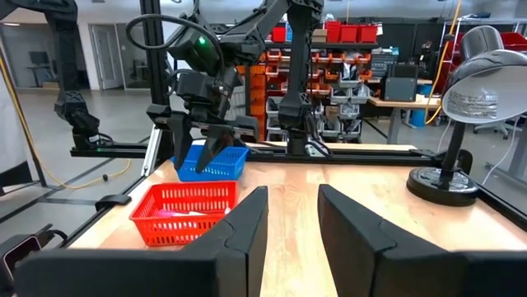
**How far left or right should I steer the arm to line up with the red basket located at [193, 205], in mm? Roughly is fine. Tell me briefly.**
Just about 138 millimetres left.

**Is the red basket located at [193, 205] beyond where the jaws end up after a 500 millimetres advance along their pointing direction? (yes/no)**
No

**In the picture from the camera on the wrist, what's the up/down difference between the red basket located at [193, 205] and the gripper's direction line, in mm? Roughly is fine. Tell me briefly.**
You need 205 millimetres down.

